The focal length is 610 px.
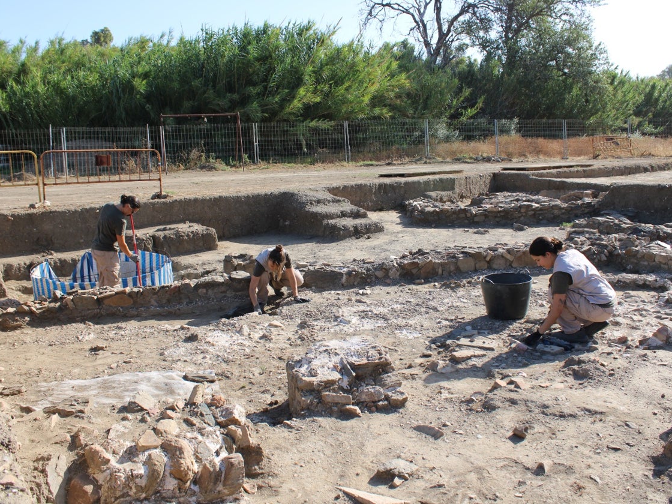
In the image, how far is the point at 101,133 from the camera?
60.2ft

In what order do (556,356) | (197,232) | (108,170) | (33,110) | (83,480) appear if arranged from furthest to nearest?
(33,110)
(108,170)
(197,232)
(556,356)
(83,480)

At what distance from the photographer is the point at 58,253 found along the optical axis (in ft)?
31.4

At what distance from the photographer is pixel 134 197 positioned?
7.34 metres

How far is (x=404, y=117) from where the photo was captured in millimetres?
24482

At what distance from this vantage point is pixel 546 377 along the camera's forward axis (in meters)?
4.39

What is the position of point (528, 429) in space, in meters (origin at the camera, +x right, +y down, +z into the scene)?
(1.14, 1.05, 3.61)

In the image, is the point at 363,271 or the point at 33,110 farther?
the point at 33,110

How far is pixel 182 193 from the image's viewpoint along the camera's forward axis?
38.3 ft

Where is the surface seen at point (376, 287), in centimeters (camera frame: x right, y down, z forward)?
(48, 42, 721)

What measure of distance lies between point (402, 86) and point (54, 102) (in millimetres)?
12691

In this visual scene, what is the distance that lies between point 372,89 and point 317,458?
2043cm

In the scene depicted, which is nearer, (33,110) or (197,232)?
(197,232)

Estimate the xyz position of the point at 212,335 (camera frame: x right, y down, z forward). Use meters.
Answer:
(-1.14, 0.77, 5.61)

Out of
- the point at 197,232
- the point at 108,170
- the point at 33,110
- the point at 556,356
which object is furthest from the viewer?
the point at 33,110

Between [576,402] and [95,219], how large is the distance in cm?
828

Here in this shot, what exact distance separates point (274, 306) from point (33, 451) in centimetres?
371

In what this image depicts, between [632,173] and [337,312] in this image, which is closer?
[337,312]

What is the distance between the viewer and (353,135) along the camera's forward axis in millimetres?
20906

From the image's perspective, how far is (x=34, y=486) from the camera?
8.72ft

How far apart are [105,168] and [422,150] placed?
404 inches

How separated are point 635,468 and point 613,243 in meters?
5.54

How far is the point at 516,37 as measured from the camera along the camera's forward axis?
28.6 m
